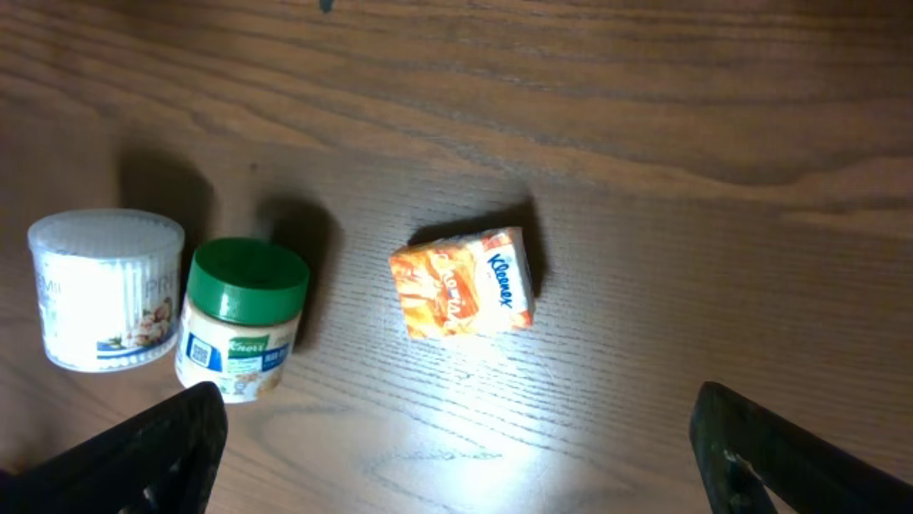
**With axes x right, y down, z forward, give the vector in centimeters that goes from the camera to the green-lidded jar.**
(-11.5, 1.1, 26.2)

**What is the position of the orange packet in centimeters, measured from the camera along the axes x right, y down, z forward?**
(0.5, 1.1, 24.6)

